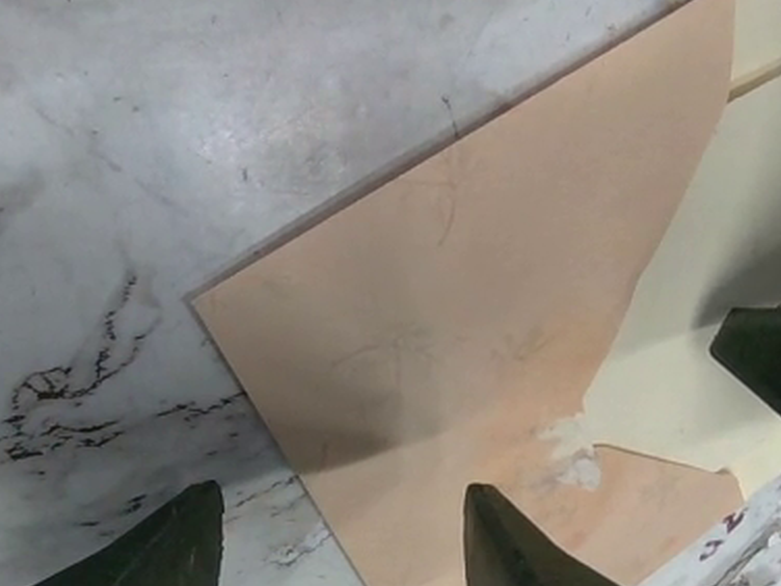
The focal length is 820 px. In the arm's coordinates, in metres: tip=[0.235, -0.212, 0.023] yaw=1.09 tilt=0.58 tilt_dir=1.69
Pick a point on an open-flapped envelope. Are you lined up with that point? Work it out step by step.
Open-flapped envelope: at (501, 321)
Where the gripper would land: (310, 464)
Offset right in the image ≈ 0.042 m
Offset up in the image ≈ 0.021 m
Image right, in the arm's axes = (cos(yaw), sin(yaw)) = (cos(1.09), sin(1.09)) = (0.462, 0.887)
Image up, in the arm's axes = (-sin(yaw), cos(yaw)) = (-0.887, 0.462)
Move = offset right × image right + offset up × image up = 0.042 × (0.462, 0.887) + 0.021 × (-0.887, 0.462) = (0.001, 0.047) m
Target = tip + move = (0.235, -0.212) + (0.001, 0.047) = (0.236, -0.165) m
Length of the move = √(0.001² + 0.047²) = 0.047 m
Lined up (within 0.02 m)? 0.047 ≥ 0.02, so no
